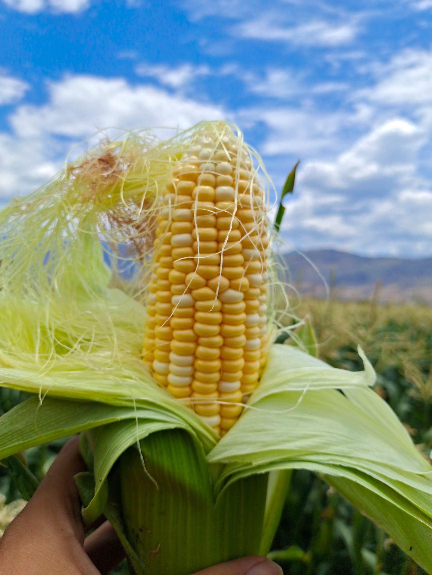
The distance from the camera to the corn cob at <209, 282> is 21 cm.
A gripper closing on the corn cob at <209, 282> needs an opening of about 4 cm.
